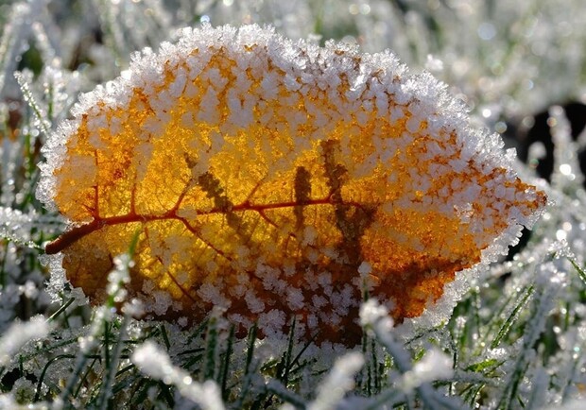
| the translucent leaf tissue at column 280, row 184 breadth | 3.4 cm. |
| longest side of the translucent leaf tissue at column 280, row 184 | 5.8 cm. |
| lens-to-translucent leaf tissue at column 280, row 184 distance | 14.0 cm. |
